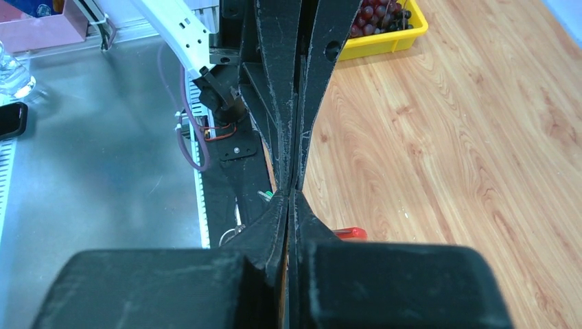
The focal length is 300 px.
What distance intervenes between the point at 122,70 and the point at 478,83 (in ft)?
2.463

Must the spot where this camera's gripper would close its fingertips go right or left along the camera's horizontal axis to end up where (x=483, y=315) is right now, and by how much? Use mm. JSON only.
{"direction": "right", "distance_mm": 26}

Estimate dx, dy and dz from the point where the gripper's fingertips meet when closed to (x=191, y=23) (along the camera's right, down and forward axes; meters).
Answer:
(-0.130, -0.214, 0.263)

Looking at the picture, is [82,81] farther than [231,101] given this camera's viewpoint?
Yes

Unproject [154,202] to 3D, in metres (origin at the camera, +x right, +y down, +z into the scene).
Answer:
(-0.233, 0.070, 0.512)

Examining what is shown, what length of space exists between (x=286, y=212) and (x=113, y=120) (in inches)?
23.42

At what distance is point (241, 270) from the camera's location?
38 mm

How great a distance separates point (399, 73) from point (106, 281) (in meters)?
0.660

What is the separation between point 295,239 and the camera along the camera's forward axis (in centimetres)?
8.5

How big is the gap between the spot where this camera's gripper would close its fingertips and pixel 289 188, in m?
0.008

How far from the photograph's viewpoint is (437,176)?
0.519 meters

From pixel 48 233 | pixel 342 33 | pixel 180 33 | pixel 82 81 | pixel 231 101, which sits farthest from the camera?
pixel 82 81

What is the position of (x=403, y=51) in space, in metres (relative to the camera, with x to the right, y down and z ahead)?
(0.250, -0.240, 0.632)

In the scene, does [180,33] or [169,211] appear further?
[169,211]

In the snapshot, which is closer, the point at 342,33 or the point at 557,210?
the point at 342,33

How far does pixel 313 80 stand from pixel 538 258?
21.02 inches

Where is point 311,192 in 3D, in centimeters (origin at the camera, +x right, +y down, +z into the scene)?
(4.2, 5.1, 51.5)

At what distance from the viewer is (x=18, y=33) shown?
2.048 ft

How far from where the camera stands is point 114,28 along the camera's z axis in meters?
0.670

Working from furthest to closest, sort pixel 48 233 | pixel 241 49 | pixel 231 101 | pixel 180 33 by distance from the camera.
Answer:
pixel 48 233 → pixel 231 101 → pixel 180 33 → pixel 241 49

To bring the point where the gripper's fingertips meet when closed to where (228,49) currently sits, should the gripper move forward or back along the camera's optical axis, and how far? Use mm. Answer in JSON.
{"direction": "forward", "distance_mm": 34}

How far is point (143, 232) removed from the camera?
49.2cm

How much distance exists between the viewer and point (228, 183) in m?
0.522

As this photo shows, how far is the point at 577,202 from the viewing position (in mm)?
494

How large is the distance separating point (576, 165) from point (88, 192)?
0.874 m

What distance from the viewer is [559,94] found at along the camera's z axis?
1.902 feet

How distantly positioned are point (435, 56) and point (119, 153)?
2.206 ft
